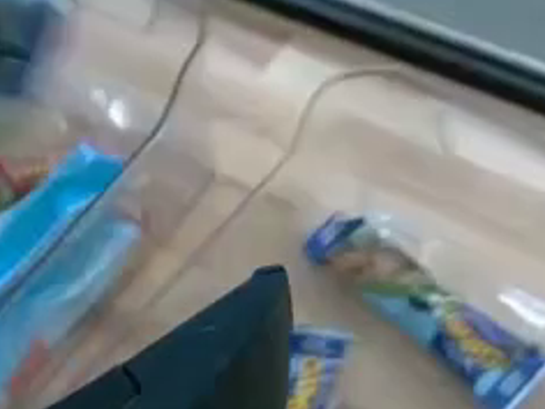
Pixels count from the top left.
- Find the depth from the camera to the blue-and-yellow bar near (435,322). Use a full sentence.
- The blue-and-yellow bar near (435,322) lies at roughly 36.7 cm from the camera.
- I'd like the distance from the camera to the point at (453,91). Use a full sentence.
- Looking through the camera, the point at (453,91) is about 47.4 cm away.
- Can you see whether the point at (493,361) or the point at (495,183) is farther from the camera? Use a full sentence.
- Between the point at (493,361) and the point at (495,183), the object deeper in the scene is the point at (495,183).
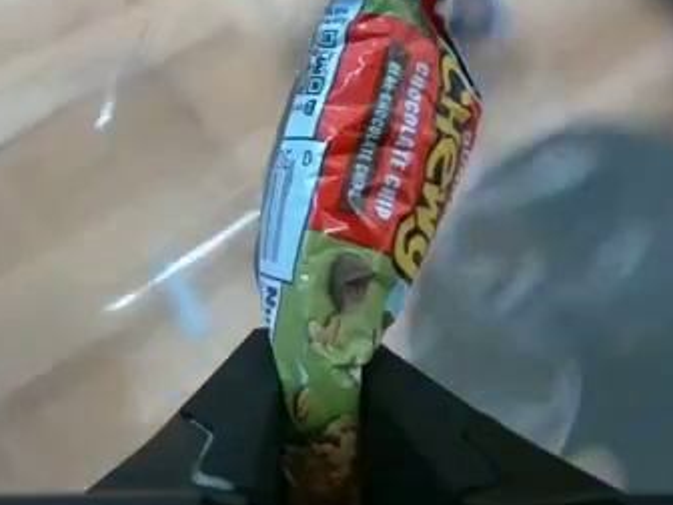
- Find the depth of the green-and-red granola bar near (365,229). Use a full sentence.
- The green-and-red granola bar near (365,229) lies at roughly 9.0 cm from the camera.
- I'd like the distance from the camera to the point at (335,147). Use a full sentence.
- Looking through the camera, the point at (335,147) is about 9.2 cm away.
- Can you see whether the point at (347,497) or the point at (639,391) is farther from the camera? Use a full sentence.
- Between the point at (347,497) and the point at (639,391), the object deeper in the scene is the point at (639,391).
